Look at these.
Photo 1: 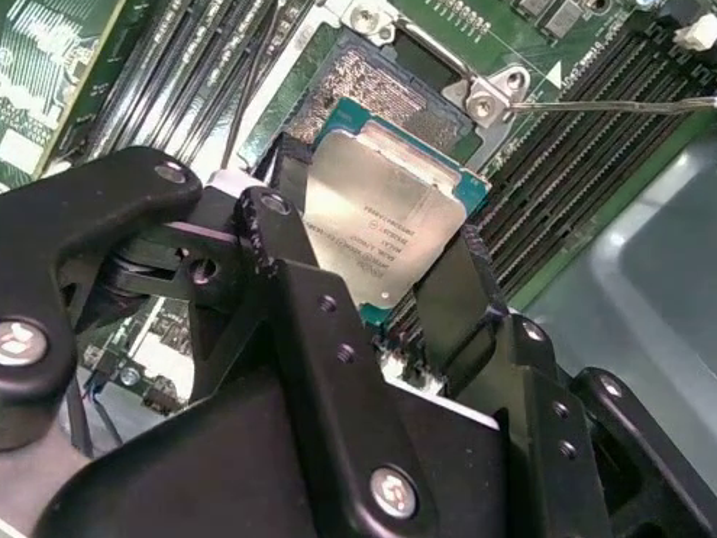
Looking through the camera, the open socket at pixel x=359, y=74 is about 17.7 centimetres away.
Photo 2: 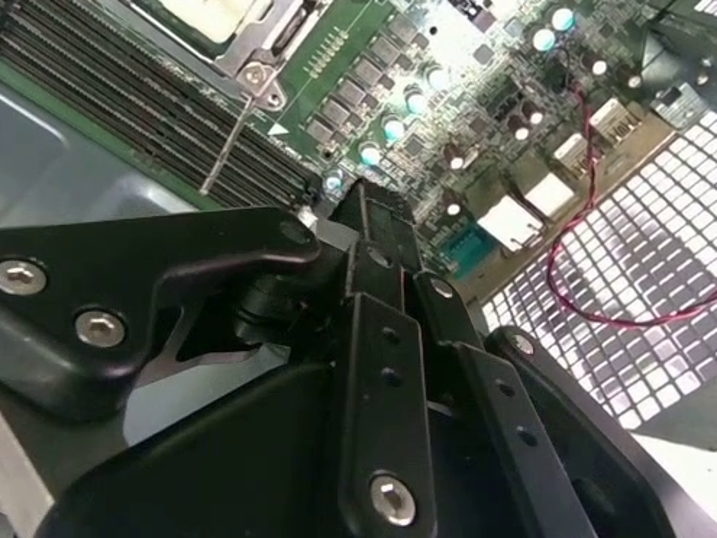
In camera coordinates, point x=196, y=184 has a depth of 25.1 centimetres.
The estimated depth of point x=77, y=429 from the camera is 7.0 centimetres.
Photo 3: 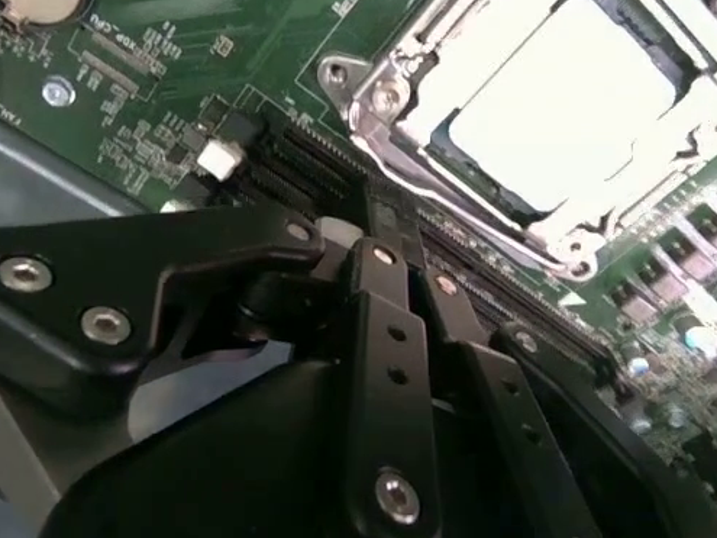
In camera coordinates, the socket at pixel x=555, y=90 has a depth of 13.6 centimetres.
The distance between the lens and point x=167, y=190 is 15.7 centimetres.
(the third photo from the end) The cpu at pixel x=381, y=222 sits 15.0 centimetres from the camera.
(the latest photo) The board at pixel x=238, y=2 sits 12.9 centimetres from the camera.
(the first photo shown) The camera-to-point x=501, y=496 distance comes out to 8.3 centimetres.
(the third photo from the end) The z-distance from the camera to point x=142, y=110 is 18.3 centimetres.
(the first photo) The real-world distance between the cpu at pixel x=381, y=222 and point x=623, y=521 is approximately 8.4 centimetres.
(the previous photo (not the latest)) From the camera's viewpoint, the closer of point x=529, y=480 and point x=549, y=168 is point x=529, y=480.
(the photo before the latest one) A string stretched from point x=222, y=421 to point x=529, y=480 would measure 4.1 centimetres.
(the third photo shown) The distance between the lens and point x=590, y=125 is 14.2 centimetres.
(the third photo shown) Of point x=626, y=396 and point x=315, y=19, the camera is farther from point x=626, y=396.
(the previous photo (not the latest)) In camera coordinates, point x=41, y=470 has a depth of 6.3 centimetres.
